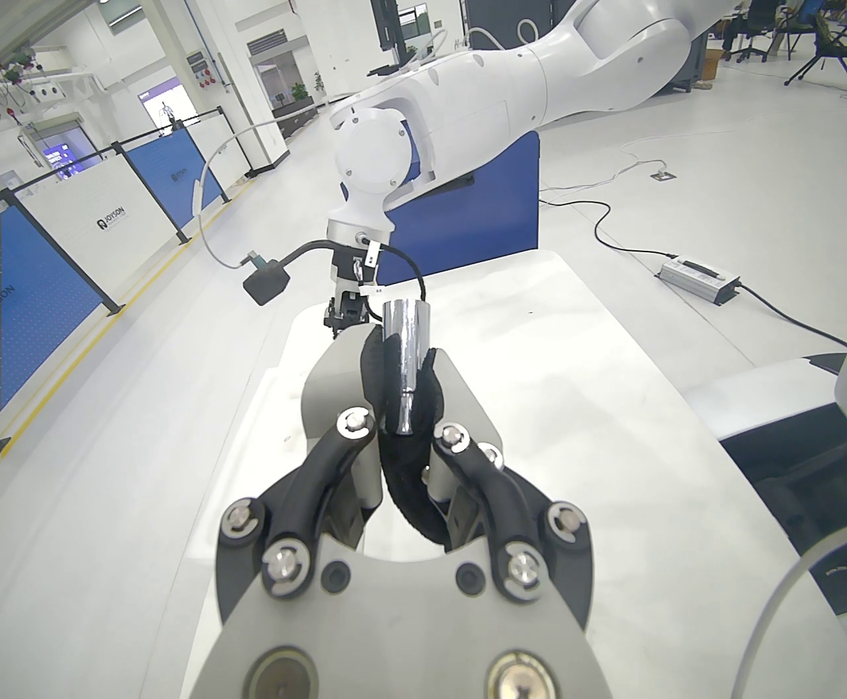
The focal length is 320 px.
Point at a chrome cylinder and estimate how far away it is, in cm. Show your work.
Position in the image: (404, 319)
Endpoints: (406, 298), (406, 434)
Span in pixels = 434 - 298 = 136 px
True span ≈ 5.4 cm
Depth = focal length · true span / span in pixels = 320 · 5.4 / 136 = 12.7 cm
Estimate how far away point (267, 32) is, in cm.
512.1
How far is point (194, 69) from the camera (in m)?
4.391
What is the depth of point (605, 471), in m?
0.334
